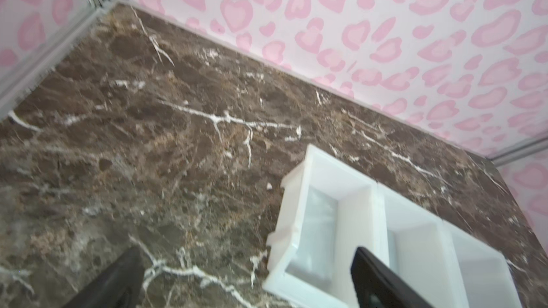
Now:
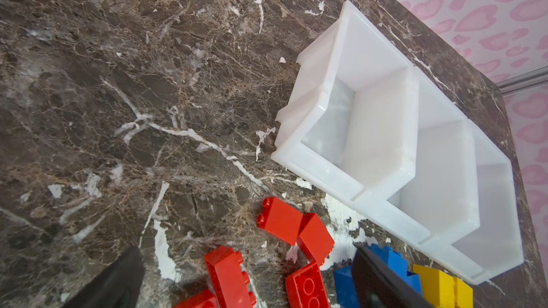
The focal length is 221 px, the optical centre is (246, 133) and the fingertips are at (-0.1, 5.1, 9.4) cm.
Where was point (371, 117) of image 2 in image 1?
[350, 231]
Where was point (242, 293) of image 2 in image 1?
out of view
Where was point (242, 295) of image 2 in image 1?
out of view
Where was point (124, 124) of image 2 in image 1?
[144, 272]
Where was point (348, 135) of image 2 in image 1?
[335, 246]
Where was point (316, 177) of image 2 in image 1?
[303, 303]
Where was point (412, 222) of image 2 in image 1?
out of view
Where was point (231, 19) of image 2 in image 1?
[225, 162]
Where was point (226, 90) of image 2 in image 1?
[223, 224]
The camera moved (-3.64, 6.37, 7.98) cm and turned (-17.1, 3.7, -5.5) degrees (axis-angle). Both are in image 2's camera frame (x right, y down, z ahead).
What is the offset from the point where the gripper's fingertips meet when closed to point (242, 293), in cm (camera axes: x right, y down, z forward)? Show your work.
Match in image 1: out of view, so can't triangulate
Estimated depth ≈ 17.2 cm
Right of the camera ≈ -0.3 cm
Down from the camera ≈ 11.6 cm
Offset = (right, down, depth) − fingertips = (-0.3, 11.6, 17.2) − (-0.1, 5.1, 9.4) = (-0.2, 6.5, 7.8) cm
Would closing now pinch that exact spot? no
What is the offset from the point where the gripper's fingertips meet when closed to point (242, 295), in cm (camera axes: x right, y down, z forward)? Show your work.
Match in image 1: out of view, so can't triangulate
Estimated depth ≈ 17.2 cm
Right of the camera ≈ -0.3 cm
Down from the camera ≈ 11.8 cm
Offset = (right, down, depth) − fingertips = (-0.3, 11.8, 17.2) − (-0.1, 5.1, 9.4) = (-0.2, 6.7, 7.8) cm
Would closing now pinch that exact spot? no
